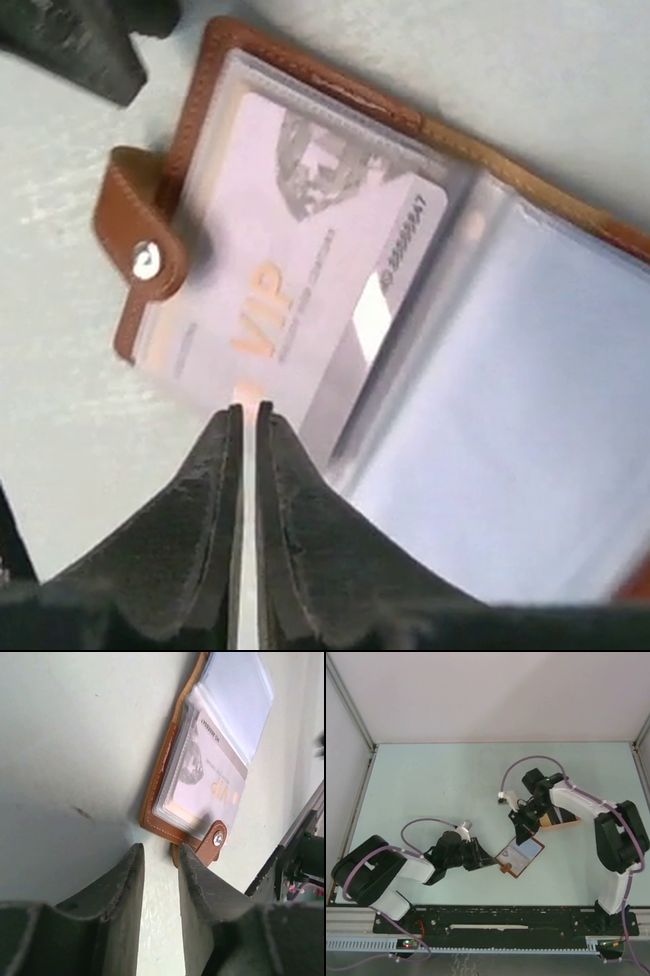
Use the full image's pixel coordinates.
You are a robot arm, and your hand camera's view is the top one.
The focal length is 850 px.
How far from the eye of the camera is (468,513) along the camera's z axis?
0.680 feet

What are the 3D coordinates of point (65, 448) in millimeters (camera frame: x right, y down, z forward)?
(-88, 42, 281)

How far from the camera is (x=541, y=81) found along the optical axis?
0.578ft

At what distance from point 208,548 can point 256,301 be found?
0.421 ft

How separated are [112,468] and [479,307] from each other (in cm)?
14.3

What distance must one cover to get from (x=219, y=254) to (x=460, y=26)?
0.255 feet

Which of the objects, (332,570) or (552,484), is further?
(552,484)

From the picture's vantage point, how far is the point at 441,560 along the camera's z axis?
21.3cm

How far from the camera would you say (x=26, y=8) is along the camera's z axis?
0.174 m

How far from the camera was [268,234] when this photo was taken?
0.203 metres

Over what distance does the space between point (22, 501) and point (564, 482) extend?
198 millimetres

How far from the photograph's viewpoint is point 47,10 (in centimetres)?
17.4

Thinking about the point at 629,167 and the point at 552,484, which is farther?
the point at 552,484

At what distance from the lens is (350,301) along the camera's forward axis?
0.199 m

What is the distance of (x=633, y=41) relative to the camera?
0.166 metres

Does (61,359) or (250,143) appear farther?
(61,359)

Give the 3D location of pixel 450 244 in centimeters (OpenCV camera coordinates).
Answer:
(2.7, -1.7, 18.6)
